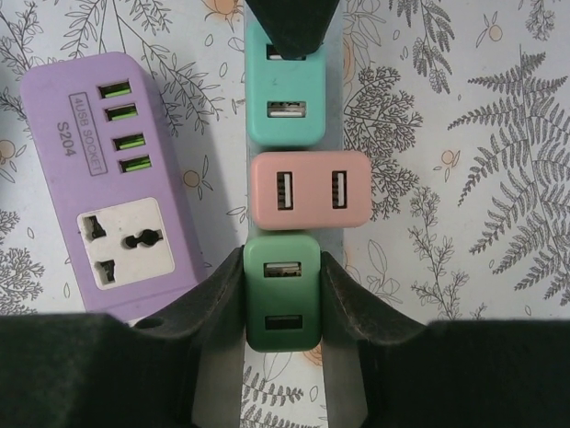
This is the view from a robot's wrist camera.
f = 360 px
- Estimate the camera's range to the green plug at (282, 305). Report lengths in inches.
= 4.7
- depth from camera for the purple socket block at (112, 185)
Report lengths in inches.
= 6.0
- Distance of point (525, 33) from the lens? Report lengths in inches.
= 7.9
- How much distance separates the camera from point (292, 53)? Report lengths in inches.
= 4.4
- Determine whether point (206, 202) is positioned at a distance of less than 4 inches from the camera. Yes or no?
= no
